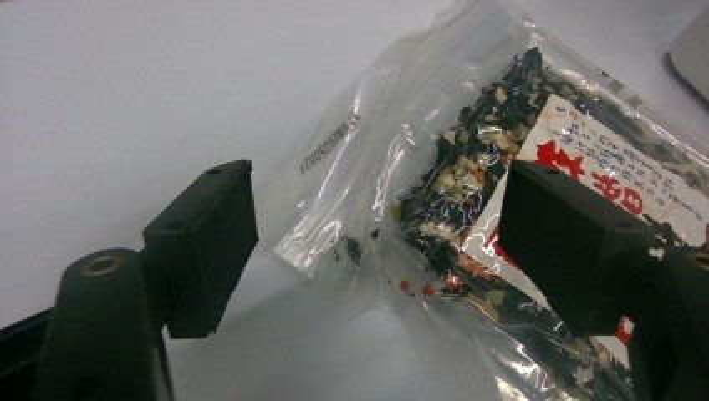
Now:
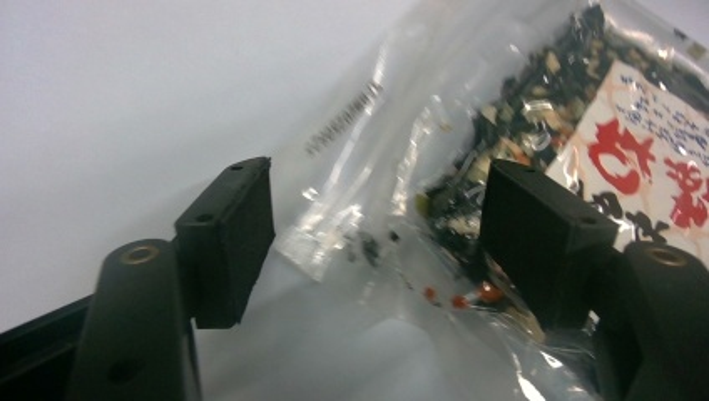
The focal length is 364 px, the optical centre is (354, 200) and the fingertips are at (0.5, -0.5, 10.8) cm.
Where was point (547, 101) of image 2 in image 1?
[497, 126]
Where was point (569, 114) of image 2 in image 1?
[515, 137]
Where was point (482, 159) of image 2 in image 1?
[445, 174]
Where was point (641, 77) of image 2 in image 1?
[572, 107]
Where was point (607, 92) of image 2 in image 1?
[546, 119]
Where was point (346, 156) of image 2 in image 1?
[330, 174]
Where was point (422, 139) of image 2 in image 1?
[394, 158]
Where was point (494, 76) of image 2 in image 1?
[453, 106]
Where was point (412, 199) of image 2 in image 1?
[389, 206]
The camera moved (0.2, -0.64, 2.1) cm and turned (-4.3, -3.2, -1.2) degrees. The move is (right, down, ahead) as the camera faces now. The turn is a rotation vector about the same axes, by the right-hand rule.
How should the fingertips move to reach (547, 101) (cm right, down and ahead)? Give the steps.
In image 1: (497, 126)
Lens distortion: small, but there's too little parallax to triangulate reliably
Depth by eye ≈ 12.5 cm
Right of the camera = (x - centre x) × depth / focal length = (547 - 354) × 12.5 / 364 = 6.6 cm
Down from the camera = (y - centre y) × depth / focal length = (101 - 200) × 12.5 / 364 = -3.4 cm
Offset = (right, down, depth) - fingertips = (6.6, -3.4, 12.5) - (0.5, -0.5, 10.8) = (6.1, -2.9, 1.7) cm
If I closed now, would that point be between the fingertips? no
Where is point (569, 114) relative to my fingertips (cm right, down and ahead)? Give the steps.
In image 1: (515, 137)
Lens distortion: small
Without the rotation = (515, 137) rotated by (4.3, 3.2, 1.2) degrees = (544, 110)
Parallax in x = 544 - 569 = -25 px
Pixels from centre = 544 - 354 = 190 px
Depth = (focal length × move right - pixels from centre × move ahead) / parallax = (364 × 0.2 - 190 × 2.1) / (-25) = (72.8 - 399) / (-25) = -326.2 / (-25) = 13.0 cm
Right of the camera = (x - centre x) × depth / focal length = (569 - 354) × 13.0 / 364 = 7.7 cm
Down from the camera = (y - centre y) × depth / focal length = (114 - 200) × 13.0 / 364 = -3.1 cm
Offset = (right, down, depth) - fingertips = (7.7, -3.1, 13.0) - (0.5, -0.5, 10.8) = (7.2, -2.6, 2.2) cm
If I closed now, would that point be between the fingertips? no
